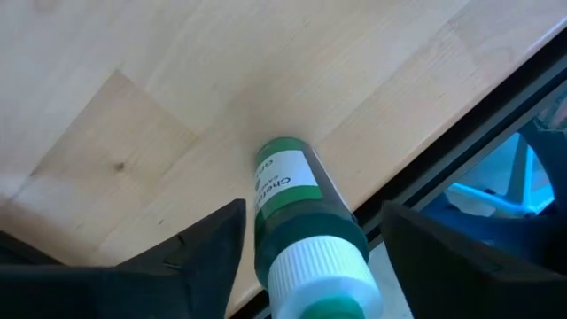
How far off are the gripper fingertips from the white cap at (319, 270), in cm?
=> 4.6
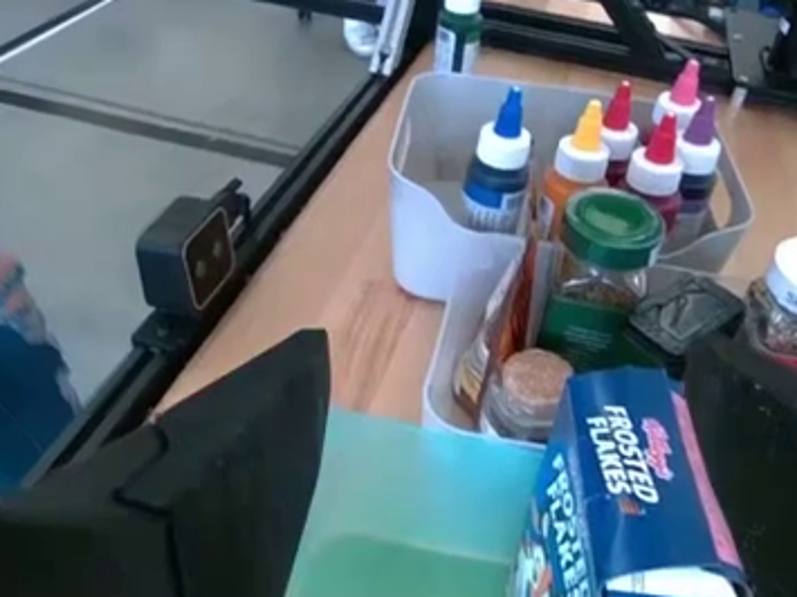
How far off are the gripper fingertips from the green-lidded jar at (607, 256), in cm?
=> 20.5
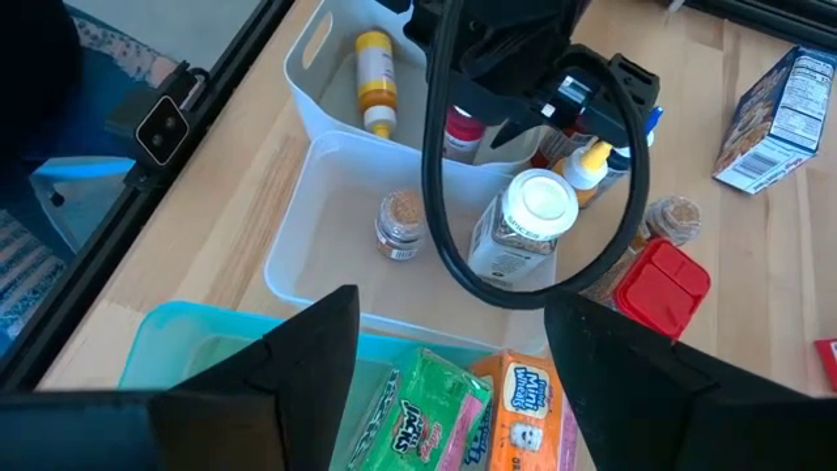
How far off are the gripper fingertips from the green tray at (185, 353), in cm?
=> 25.6
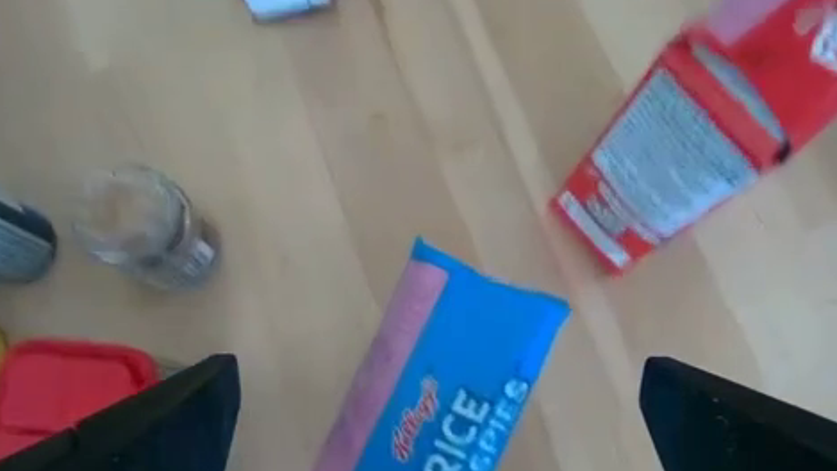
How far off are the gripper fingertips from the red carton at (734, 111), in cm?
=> 9.6
